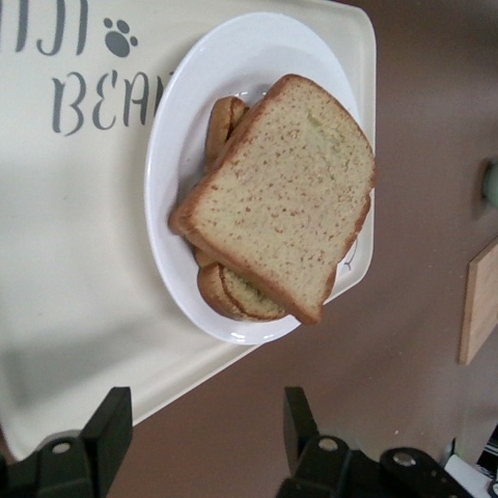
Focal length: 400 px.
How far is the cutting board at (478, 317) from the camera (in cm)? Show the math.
Actual size: about 27.5 cm
Edge pixels: (469, 362), (495, 238)
Size in the image = sqrt((495 - 469)^2 + (362 - 238)^2) = 127 px
Depth = focal length * actual size / size in the image = 400 * 27.5 / 127 = 86.6 cm
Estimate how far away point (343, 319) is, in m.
0.450
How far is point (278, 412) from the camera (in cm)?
38.4
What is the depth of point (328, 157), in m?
0.269
